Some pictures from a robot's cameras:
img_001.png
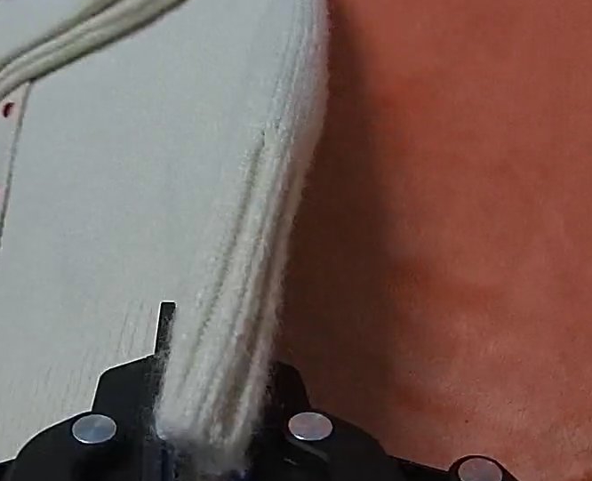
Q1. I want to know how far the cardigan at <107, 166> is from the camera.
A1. I'd estimate 10.7 inches.

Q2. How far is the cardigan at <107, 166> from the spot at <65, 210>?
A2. approx 1.3 inches

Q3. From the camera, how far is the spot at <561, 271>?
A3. 7.1 inches or so.

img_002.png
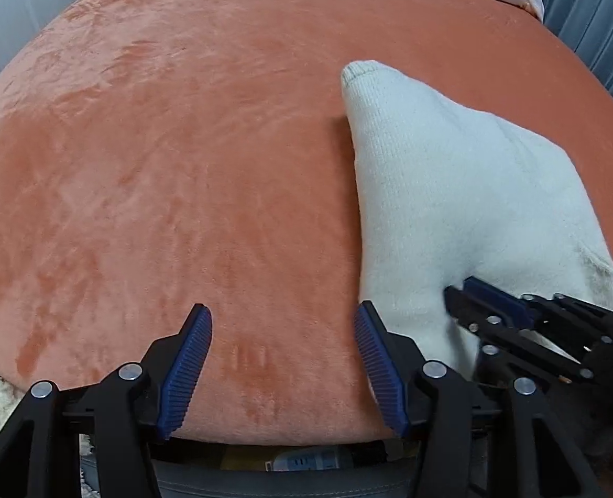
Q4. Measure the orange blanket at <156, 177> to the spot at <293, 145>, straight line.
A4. It's about 5.1 inches.

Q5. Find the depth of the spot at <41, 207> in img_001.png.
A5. Looks like 10.9 inches.

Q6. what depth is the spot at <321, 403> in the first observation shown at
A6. Maybe 7.5 inches.

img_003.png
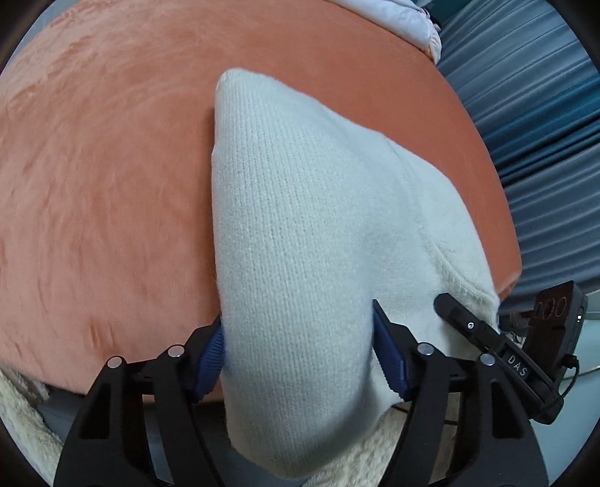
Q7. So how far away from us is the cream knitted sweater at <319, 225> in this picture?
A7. 4.3 inches.

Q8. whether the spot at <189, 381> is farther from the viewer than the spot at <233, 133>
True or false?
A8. False.

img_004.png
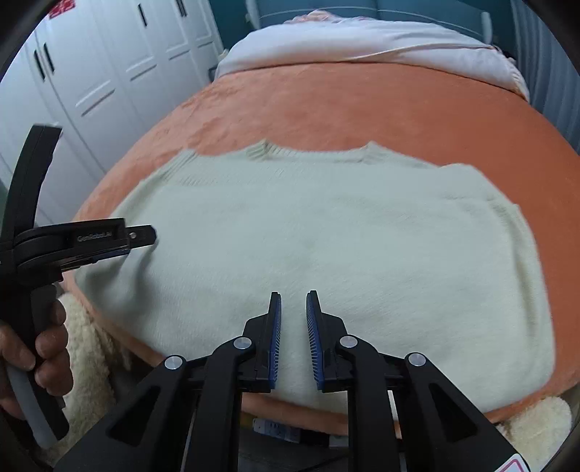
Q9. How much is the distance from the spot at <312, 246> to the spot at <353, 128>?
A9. Looks like 9.9 inches.

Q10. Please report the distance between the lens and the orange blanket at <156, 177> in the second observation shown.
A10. The depth is 10.1 inches.

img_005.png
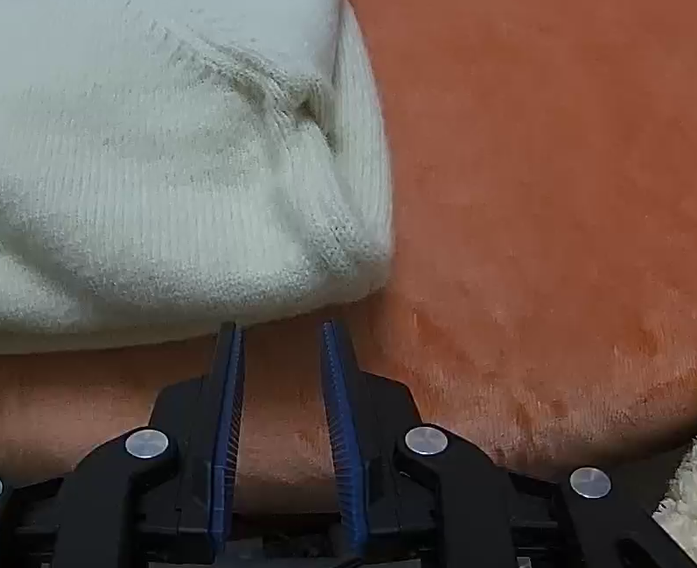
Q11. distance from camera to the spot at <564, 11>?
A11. Its depth is about 10.6 inches.

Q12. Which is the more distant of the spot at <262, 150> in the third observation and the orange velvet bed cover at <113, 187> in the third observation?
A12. I think the orange velvet bed cover at <113, 187> in the third observation.

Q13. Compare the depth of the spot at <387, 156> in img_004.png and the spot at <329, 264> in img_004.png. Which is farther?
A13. The spot at <387, 156> in img_004.png is the more distant one.

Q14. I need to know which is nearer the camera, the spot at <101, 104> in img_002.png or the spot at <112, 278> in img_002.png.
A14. I'd say the spot at <112, 278> in img_002.png.

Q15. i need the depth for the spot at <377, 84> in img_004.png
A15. Depth: 17.6 inches.

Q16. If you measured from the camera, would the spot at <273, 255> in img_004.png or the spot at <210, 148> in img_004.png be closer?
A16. Should be the spot at <273, 255> in img_004.png.

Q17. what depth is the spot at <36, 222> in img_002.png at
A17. Estimated at 8.5 inches.

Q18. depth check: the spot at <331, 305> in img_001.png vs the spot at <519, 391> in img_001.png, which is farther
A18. The spot at <331, 305> in img_001.png, by depth.

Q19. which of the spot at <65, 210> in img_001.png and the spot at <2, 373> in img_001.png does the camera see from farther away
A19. The spot at <65, 210> in img_001.png is further.

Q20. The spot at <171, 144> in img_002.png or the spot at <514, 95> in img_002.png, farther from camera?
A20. That would be the spot at <514, 95> in img_002.png.

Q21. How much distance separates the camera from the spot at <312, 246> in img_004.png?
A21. The depth is 6.5 inches.

